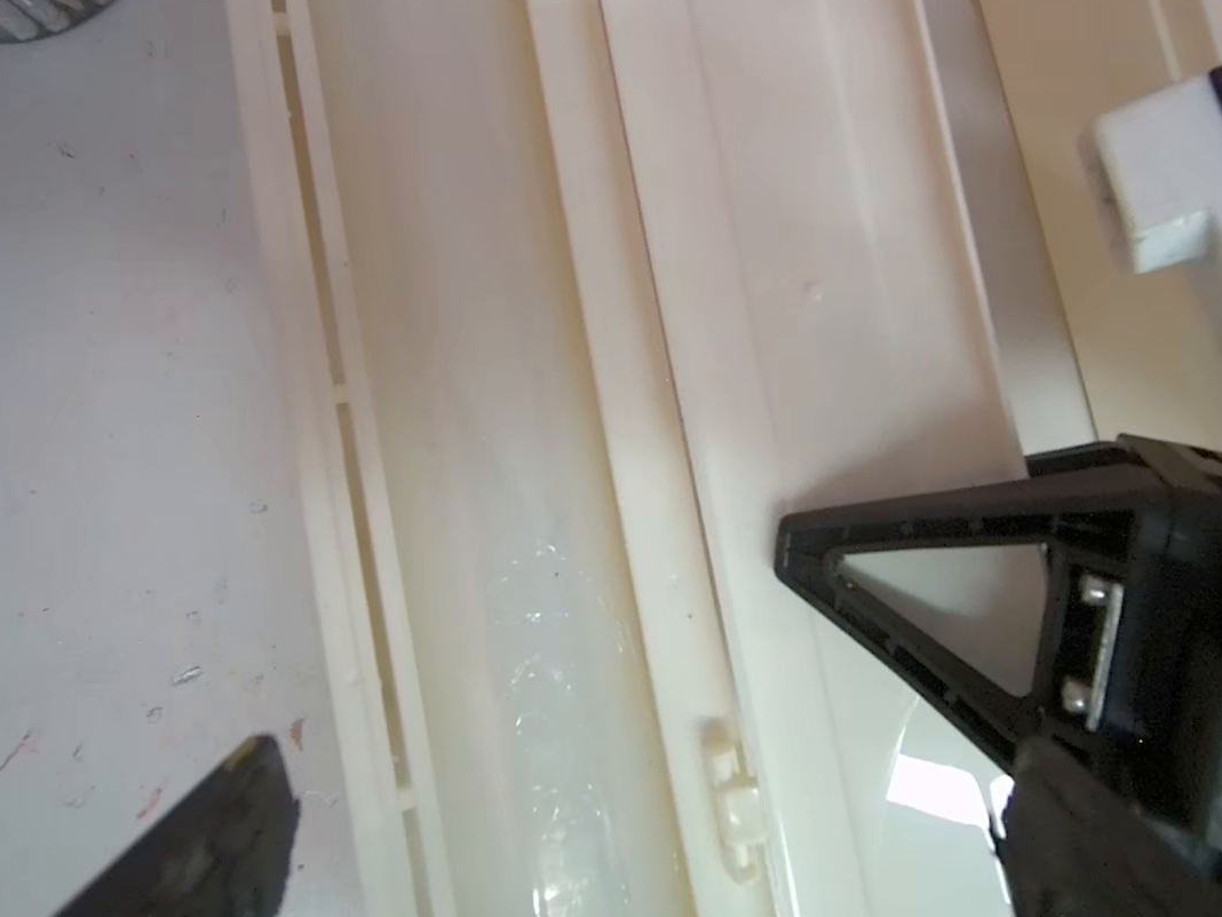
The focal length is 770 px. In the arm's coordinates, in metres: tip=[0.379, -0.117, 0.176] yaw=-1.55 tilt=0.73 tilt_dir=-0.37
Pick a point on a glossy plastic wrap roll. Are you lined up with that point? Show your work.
Glossy plastic wrap roll: at (487, 390)
Where the gripper would land if lowered vertically: (474, 617)
Error right in the picture ≈ -0.007 m
Error up in the picture ≈ 0.060 m
Picture right, in the arm's axes = (cos(yaw), sin(yaw)) = (cos(-1.55), sin(-1.55)) = (0.021, -1.000)
Picture up, in the arm's axes = (-sin(yaw), cos(yaw)) = (1.000, 0.021)
Move = error right × picture right + error up × picture up = -0.007 × (0.021, -1.000) + 0.060 × (1.000, 0.021) = (0.060, 0.008) m
Goal = tip + move = (0.379, -0.117) + (0.060, 0.008) = (0.439, -0.109) m
Length of the move = √(0.060² + 0.008²) = 0.061 m
Lined up (within 0.02 m)? 0.061 ≥ 0.02, so no
